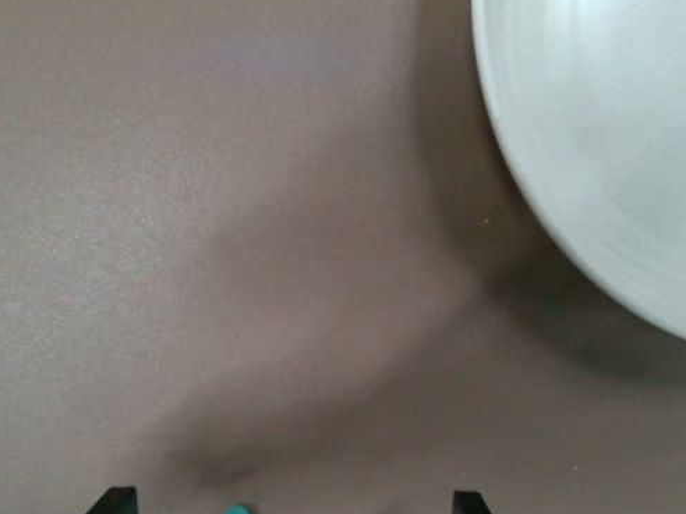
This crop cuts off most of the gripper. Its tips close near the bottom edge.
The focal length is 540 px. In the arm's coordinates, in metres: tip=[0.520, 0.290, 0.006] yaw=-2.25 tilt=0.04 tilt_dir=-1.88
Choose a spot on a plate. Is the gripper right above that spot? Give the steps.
Plate: pixel (630, 81)
Going straight down, the gripper lands at: (300, 483)
Offset right in the picture: about 0.102 m
Offset up in the picture: about 0.126 m
Picture right, in the arm's axes = (cos(yaw), sin(yaw)) = (cos(-2.25), sin(-2.25)) = (-0.628, -0.778)
Picture up, in the arm's axes = (-sin(yaw), cos(yaw)) = (0.778, -0.628)
Move = offset right * picture right + offset up * picture up = 0.102 * (-0.628, -0.778) + 0.126 * (0.778, -0.628) = (0.034, -0.158) m
Goal = tip + move = (0.520, 0.290) + (0.034, -0.158) = (0.554, 0.132) m
Distance to move = sqrt(0.034^2 + (-0.158)^2) = 0.162 m
Lined up (within 0.02 m)? 0.162 >= 0.02, so no
